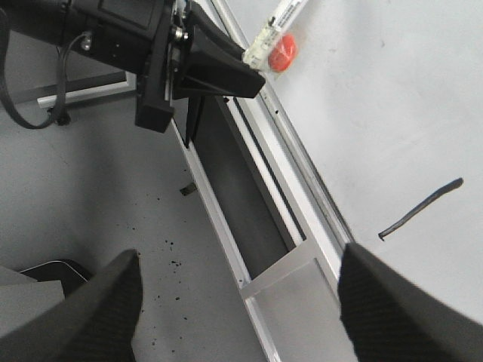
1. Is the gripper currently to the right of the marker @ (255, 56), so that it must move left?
No
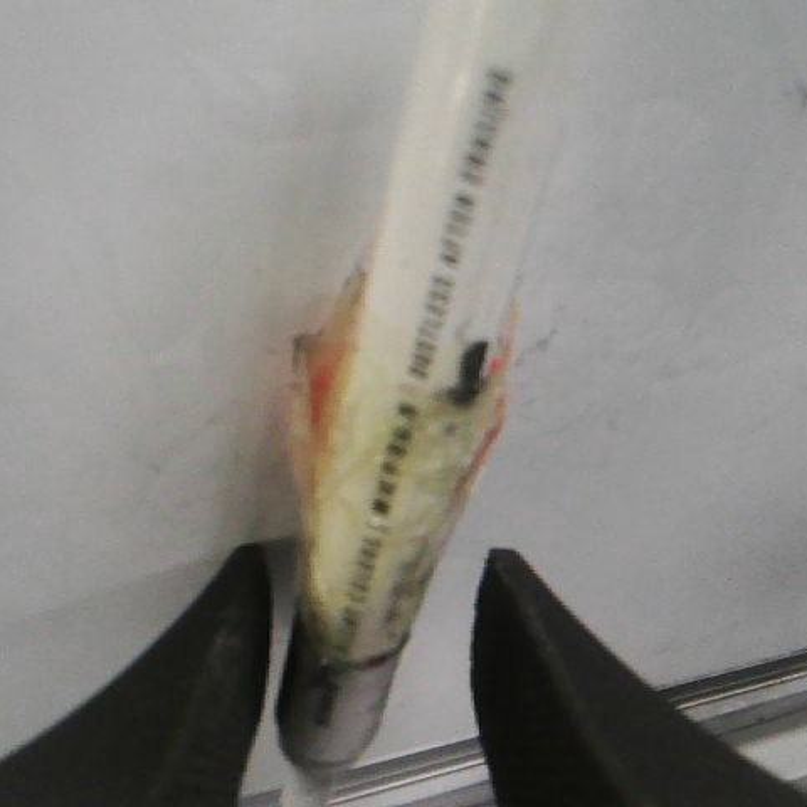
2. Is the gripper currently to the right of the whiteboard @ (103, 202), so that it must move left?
Yes
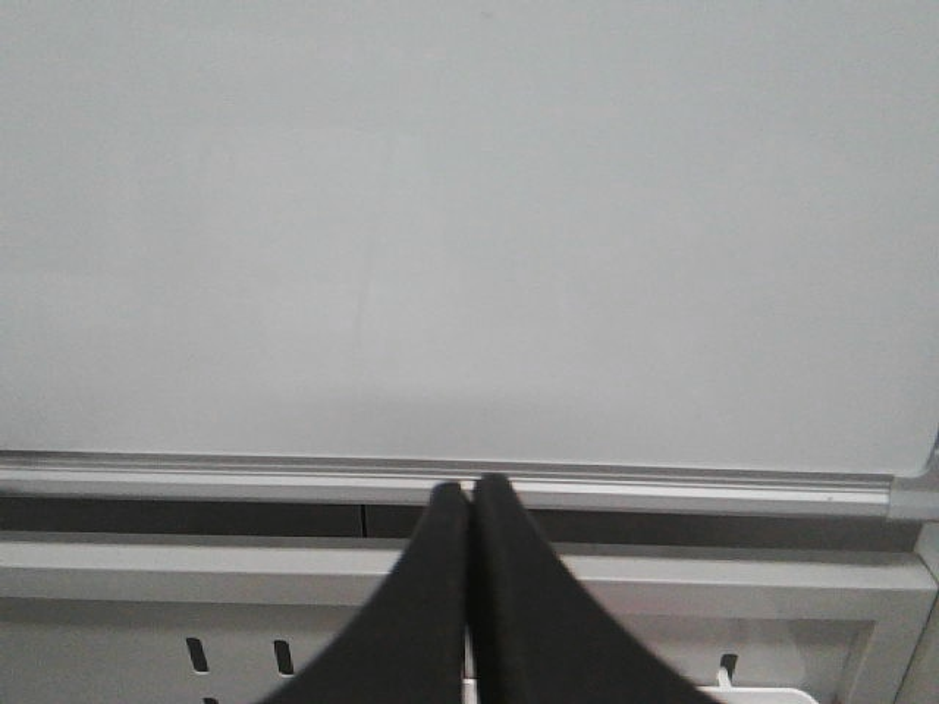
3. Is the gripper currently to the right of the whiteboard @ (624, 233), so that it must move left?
No
